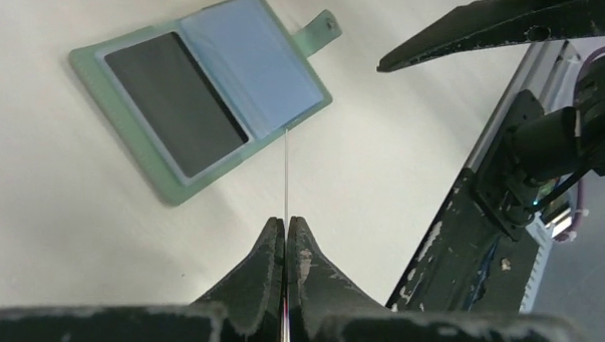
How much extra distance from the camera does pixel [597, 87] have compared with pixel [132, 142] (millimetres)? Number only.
125
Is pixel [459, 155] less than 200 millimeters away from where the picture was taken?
No.
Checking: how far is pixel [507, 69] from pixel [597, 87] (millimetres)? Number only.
157
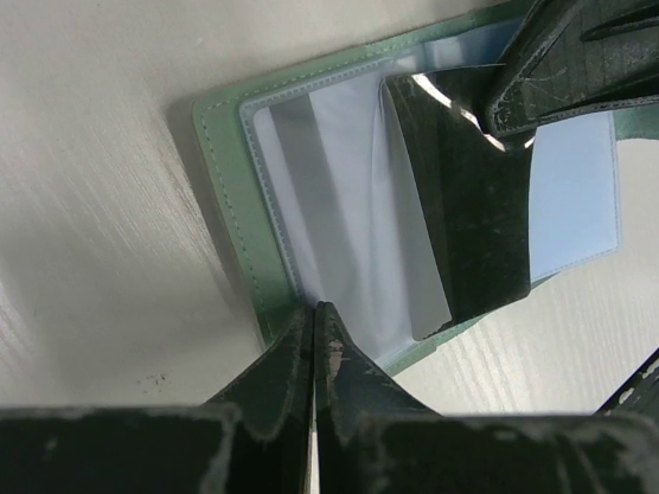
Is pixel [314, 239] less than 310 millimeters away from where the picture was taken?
Yes.
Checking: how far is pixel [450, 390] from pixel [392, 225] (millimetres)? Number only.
73
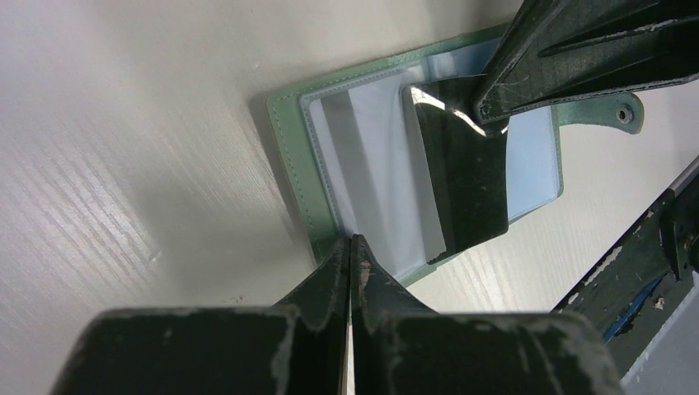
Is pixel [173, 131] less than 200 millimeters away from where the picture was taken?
Yes.
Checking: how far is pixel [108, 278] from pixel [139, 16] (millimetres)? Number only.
85
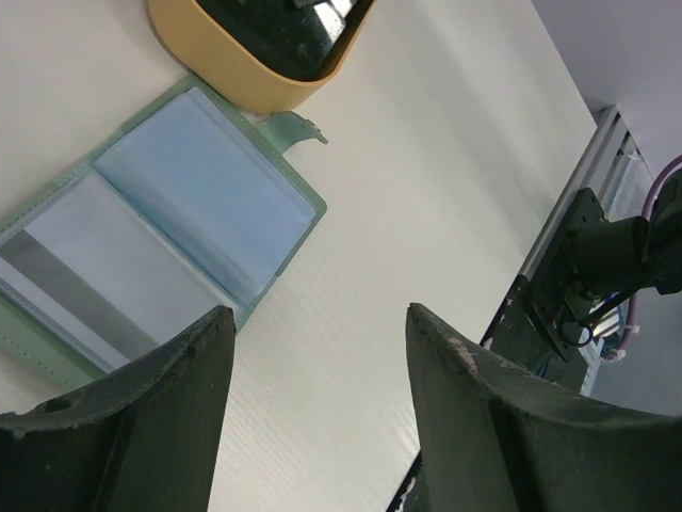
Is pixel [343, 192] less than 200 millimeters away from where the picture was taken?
No.
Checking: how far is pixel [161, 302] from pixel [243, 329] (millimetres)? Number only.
46
